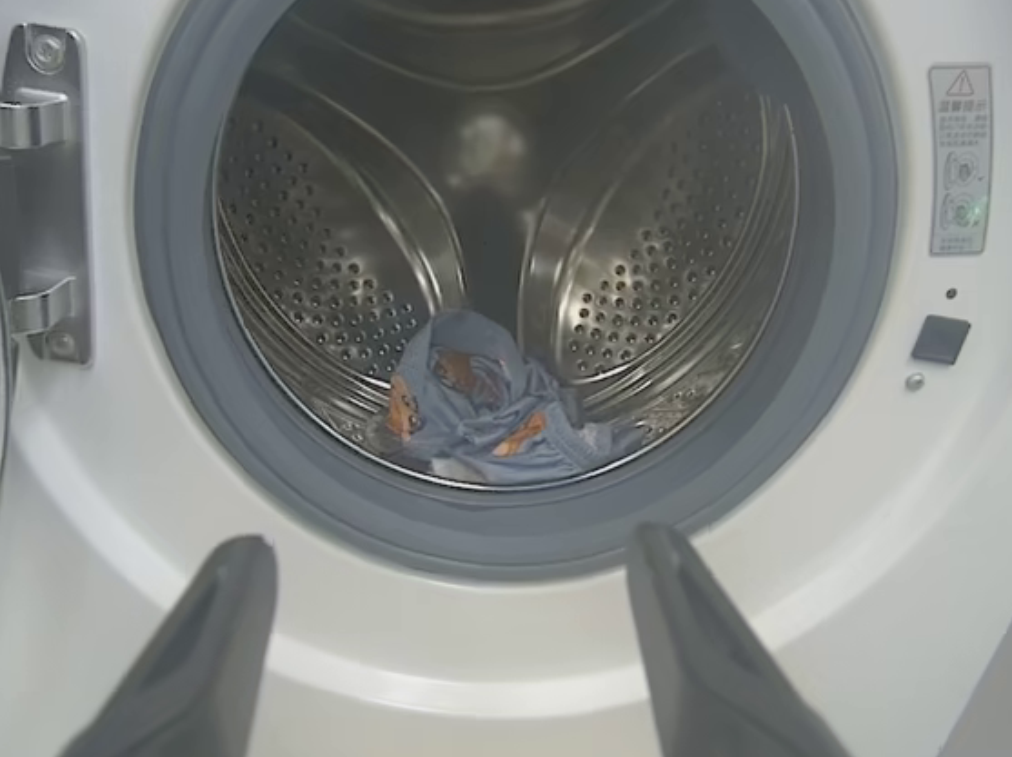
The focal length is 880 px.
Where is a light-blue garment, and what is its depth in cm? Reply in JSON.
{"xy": [480, 409], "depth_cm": 52.9}
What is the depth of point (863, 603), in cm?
43.5
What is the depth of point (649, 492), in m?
0.439
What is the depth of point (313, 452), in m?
0.439
